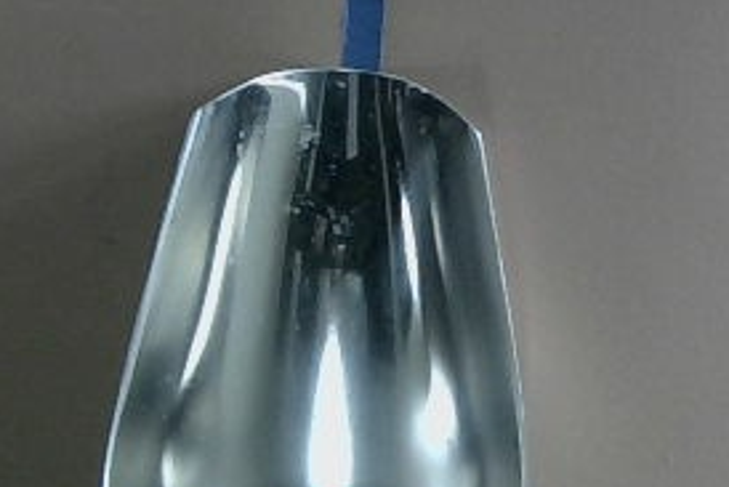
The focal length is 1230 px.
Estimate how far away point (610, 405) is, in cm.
33.1
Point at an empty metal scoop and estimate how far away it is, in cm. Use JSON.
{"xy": [307, 424], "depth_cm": 29.6}
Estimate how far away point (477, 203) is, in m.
0.310
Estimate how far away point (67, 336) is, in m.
0.324
